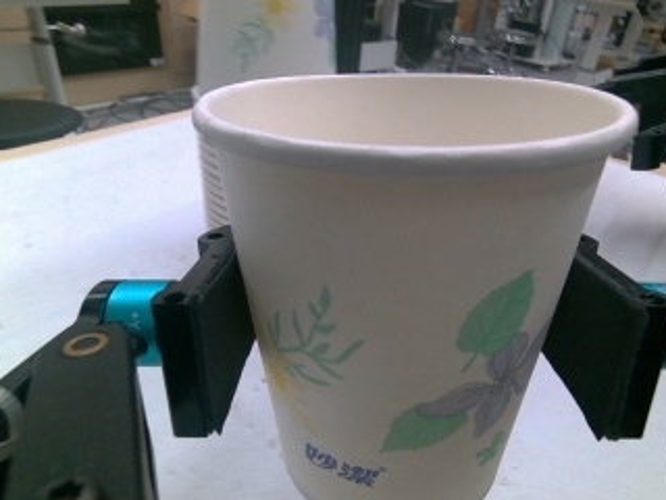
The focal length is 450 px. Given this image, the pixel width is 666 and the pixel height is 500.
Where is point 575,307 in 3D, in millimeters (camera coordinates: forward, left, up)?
(82, -45, -11)

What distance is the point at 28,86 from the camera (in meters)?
1.682

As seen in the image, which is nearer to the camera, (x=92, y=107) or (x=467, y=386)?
(x=467, y=386)

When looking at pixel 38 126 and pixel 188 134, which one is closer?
pixel 188 134

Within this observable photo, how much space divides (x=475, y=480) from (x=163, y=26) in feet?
9.765

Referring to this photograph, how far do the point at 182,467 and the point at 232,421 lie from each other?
2.5cm

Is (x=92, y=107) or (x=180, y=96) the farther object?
(x=180, y=96)

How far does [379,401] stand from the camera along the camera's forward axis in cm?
7.3

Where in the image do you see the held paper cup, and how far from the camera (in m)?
(411, 282), 0.060 m

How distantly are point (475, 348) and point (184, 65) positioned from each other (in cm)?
305.8

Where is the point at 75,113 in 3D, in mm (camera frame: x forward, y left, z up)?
(1089, 607, 323)

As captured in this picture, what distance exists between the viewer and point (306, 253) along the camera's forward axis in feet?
0.206

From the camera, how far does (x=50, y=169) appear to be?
1.188 feet

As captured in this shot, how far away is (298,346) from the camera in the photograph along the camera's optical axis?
75mm

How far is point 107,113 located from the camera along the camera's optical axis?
2.359 meters

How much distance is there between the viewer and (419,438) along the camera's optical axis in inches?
3.02

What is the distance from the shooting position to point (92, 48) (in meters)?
2.379

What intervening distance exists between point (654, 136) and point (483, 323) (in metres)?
0.258
